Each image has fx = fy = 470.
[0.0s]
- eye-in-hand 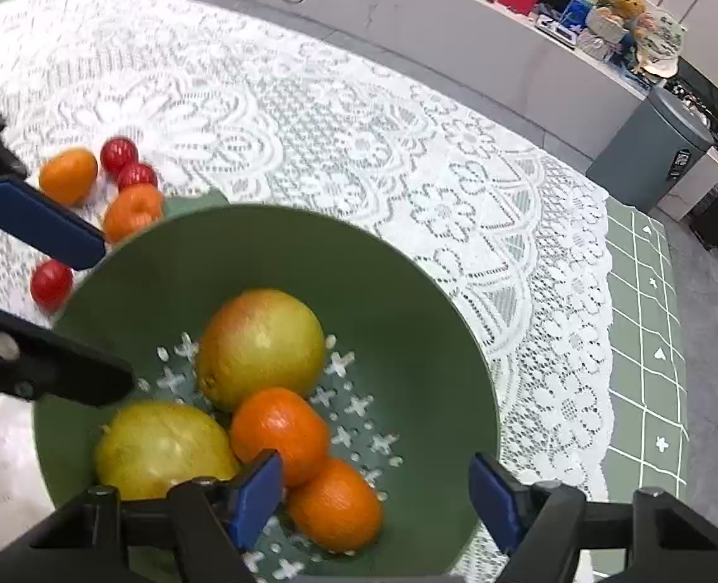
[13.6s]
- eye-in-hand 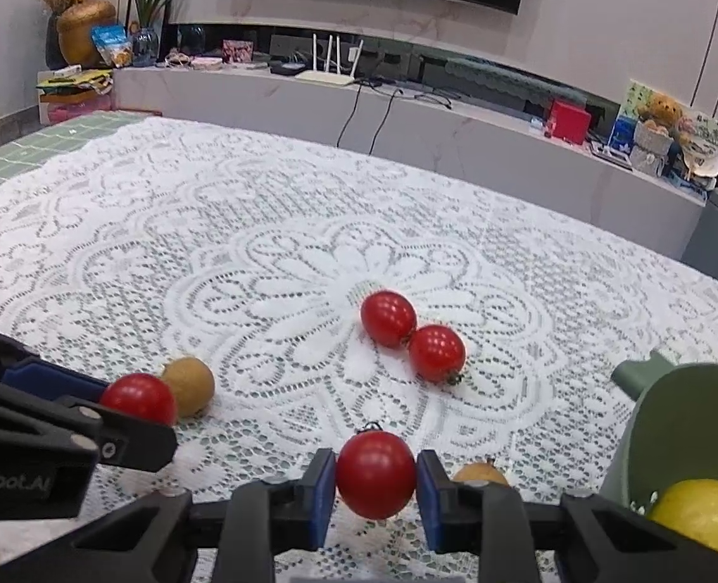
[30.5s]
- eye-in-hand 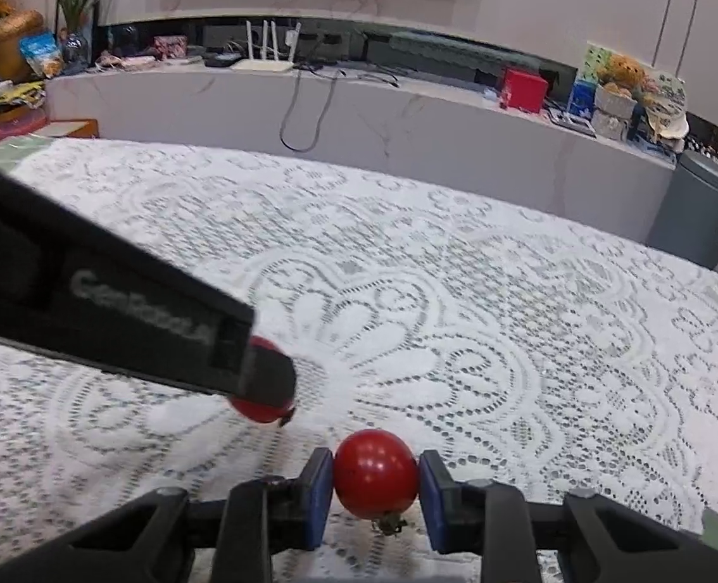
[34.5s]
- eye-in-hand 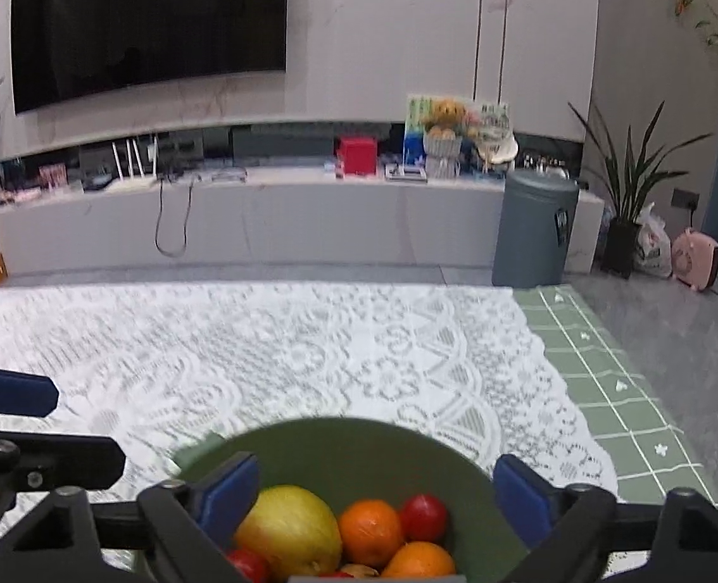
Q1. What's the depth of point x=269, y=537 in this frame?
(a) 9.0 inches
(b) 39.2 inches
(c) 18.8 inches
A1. (a) 9.0 inches

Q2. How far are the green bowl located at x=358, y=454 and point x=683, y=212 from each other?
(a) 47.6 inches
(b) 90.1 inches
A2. (b) 90.1 inches

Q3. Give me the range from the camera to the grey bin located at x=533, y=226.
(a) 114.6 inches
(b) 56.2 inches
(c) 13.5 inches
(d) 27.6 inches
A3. (b) 56.2 inches

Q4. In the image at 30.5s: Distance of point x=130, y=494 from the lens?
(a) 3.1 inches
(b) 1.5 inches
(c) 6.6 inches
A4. (c) 6.6 inches

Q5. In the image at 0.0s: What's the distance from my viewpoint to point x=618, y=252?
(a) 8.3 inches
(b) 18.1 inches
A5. (b) 18.1 inches

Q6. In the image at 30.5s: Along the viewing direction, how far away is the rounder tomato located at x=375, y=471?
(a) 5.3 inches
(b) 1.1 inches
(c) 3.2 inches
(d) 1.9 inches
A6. (a) 5.3 inches

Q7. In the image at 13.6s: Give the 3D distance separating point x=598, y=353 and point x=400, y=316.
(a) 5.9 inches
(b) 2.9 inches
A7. (a) 5.9 inches

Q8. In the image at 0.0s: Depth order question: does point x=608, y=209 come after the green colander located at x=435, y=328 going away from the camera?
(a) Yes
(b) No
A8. (a) Yes

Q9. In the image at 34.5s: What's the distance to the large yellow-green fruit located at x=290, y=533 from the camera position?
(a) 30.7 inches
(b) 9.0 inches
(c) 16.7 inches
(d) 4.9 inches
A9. (b) 9.0 inches

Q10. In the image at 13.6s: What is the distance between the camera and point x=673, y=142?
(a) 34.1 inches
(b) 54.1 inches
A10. (b) 54.1 inches

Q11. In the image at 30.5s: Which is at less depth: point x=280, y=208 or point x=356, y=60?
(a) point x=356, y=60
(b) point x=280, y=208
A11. (b) point x=280, y=208

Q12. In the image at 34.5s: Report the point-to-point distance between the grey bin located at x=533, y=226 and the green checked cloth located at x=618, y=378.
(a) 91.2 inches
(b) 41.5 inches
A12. (b) 41.5 inches

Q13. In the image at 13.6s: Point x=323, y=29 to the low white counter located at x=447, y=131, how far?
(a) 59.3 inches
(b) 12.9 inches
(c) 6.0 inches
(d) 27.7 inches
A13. (d) 27.7 inches

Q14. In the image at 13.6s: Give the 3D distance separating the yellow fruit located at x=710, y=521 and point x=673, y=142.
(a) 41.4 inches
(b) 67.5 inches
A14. (b) 67.5 inches

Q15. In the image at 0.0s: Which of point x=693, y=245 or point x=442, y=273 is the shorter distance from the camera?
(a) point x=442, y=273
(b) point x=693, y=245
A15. (a) point x=442, y=273

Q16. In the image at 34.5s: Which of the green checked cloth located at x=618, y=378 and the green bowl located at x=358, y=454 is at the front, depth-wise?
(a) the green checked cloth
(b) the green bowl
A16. (b) the green bowl

